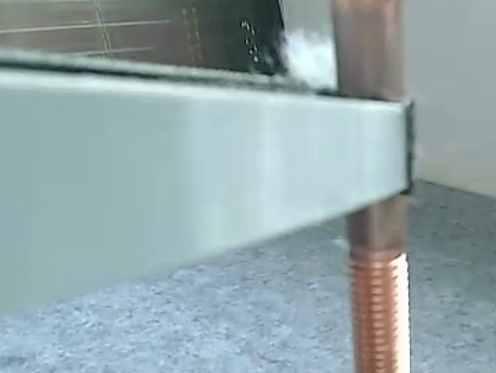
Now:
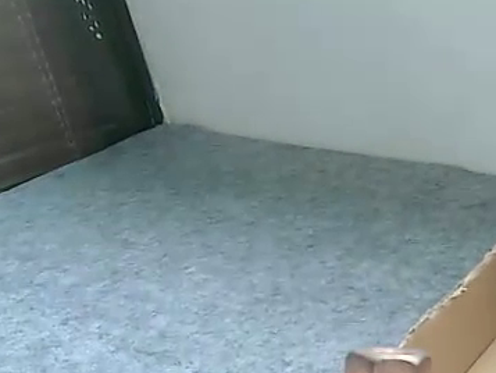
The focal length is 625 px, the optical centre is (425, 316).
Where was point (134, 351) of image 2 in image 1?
[257, 356]
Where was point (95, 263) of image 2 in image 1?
[227, 267]
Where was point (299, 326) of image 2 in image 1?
[413, 356]
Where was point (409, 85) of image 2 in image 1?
out of view
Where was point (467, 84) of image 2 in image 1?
out of view
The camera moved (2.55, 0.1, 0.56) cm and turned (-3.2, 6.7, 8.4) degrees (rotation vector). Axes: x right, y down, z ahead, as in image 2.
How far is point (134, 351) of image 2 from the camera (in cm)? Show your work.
Same point in image 1: (257, 356)
Lens distortion: small
With the camera's turn undone = (257, 356) rotated by (3.2, -6.7, -8.4) degrees = (182, 352)
Shift in x = 182 − 134 = 48 px
Pixels from centre = 182 − 425 = -243 px
Depth = (focal length × move right − pixels from centre × move ahead) / shift = (625 × 2.55 − (-243) × 0.56) / 48 = (1593.75 − (-136.08)) / 48 = 1729.83 / 48 = 36.0 cm
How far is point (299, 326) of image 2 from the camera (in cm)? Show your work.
Same point in image 1: (413, 356)
Lens distortion: small
With the camera's turn undone = (413, 356) rotated by (3.2, -6.7, -8.4) degrees = (343, 328)
Shift in x = 343 − 299 = 44 px
Pixels from centre = 343 − 425 = -82 px
Depth = (focal length × move right − pixels from centre × move ahead) / shift = (625 × 2.55 − (-82) × 0.56) / 44 = (1593.75 − (-45.92)) / 44 = 1639.67 / 44 = 37.3 cm
